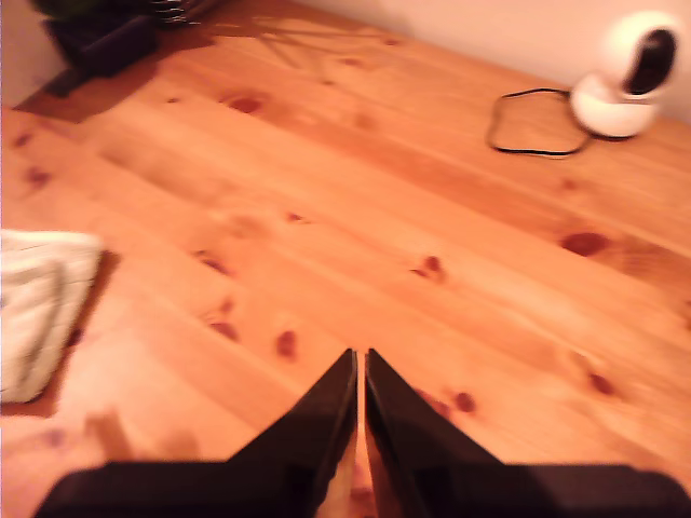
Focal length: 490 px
Prompt: What is the depth value of pixel (478, 281)? Give it in millimetres. Leave out the unit.
Response: 440

Prompt: What is the depth value of pixel (314, 84)? Give it in millimetres. Leave out the unit.
Response: 615

Prompt: What is the depth value of pixel (235, 159)? Give it in millimetres. Leave out the unit.
Response: 545

